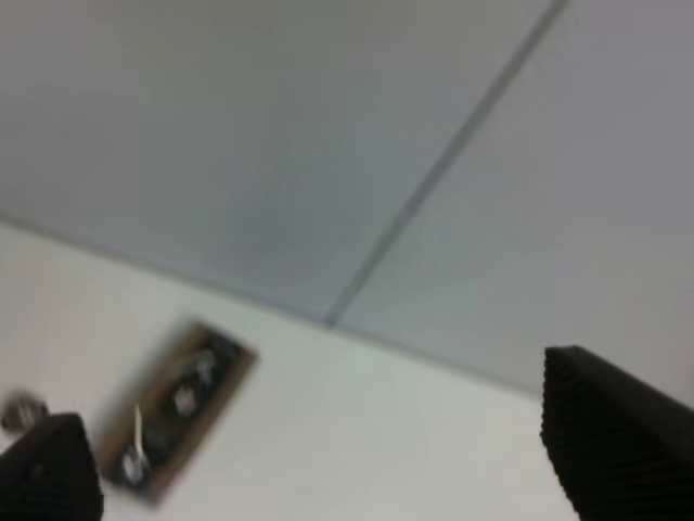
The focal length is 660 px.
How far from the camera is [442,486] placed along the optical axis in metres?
0.56

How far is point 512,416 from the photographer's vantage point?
2.019 ft

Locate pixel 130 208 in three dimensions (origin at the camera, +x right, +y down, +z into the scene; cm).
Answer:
(-15.6, -3.7, 47.4)

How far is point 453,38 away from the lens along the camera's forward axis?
298mm

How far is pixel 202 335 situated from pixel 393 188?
22.7 cm

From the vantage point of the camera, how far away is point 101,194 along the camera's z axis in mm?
466

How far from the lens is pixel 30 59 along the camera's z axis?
1.191 feet

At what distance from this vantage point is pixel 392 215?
42.0 cm

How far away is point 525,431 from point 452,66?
0.40 m

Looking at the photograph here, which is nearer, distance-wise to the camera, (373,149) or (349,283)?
(373,149)

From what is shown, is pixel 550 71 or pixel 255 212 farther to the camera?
pixel 255 212

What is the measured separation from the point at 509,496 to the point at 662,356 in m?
0.17

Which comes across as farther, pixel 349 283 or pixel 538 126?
pixel 349 283

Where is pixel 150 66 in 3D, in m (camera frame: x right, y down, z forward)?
(-0.105, -0.102, 0.350)

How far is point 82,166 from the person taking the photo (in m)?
0.44

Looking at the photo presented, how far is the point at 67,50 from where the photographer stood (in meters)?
0.35

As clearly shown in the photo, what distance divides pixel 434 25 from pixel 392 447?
375 mm

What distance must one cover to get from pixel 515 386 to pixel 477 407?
0.135 ft

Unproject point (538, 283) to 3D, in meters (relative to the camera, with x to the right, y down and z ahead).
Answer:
(0.130, 0.015, 0.456)

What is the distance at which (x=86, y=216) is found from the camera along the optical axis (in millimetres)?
495

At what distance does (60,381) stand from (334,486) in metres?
0.22
